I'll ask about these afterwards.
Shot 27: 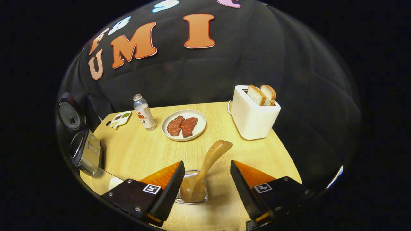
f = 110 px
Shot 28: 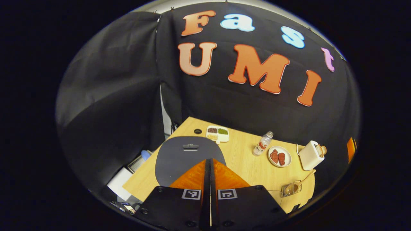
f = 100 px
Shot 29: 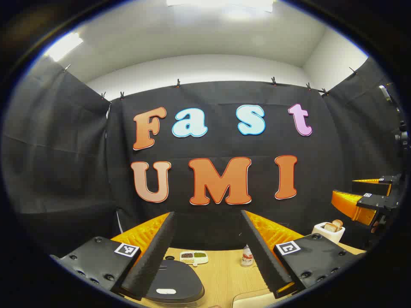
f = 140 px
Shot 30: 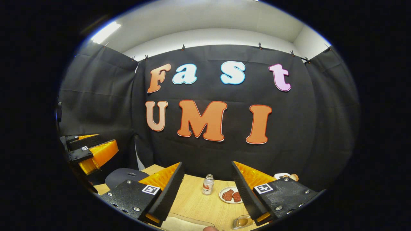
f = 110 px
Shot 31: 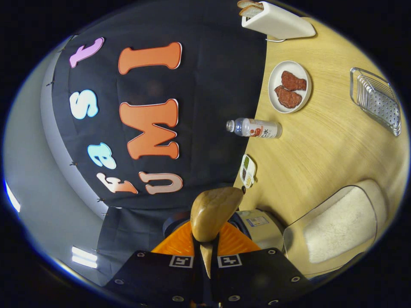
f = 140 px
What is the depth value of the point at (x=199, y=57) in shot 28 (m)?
around 0.636 metres
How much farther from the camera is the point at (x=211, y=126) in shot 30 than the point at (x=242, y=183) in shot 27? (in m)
0.646 metres
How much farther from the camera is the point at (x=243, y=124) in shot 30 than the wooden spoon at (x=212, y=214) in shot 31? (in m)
0.591 metres
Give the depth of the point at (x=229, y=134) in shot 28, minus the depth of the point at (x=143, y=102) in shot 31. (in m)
0.181 metres
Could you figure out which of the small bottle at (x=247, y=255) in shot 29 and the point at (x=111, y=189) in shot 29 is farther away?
the point at (x=111, y=189) in shot 29
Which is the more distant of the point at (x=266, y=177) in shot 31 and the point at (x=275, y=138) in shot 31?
the point at (x=266, y=177) in shot 31
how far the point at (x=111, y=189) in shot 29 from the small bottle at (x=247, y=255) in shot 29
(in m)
around 1.064 metres
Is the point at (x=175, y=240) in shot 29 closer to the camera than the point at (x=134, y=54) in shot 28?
no
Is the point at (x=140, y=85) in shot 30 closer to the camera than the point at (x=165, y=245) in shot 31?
no
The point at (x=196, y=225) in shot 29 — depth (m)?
around 0.745 metres
